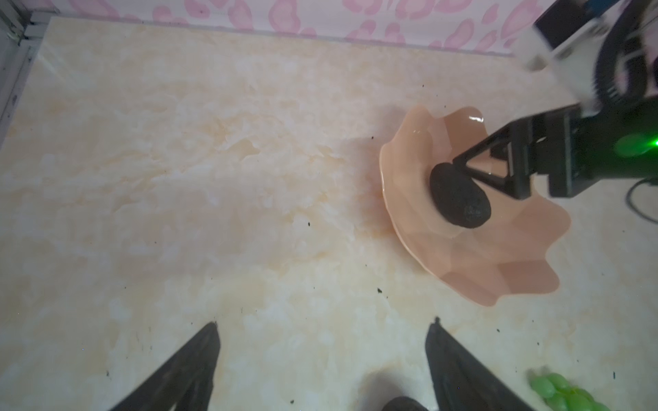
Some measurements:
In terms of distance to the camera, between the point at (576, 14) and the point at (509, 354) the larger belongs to the point at (509, 354).
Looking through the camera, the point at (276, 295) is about 0.258 metres away.
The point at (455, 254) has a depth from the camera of 0.300 metres.
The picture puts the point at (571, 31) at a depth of 0.181 metres.
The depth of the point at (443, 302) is 0.291 metres.
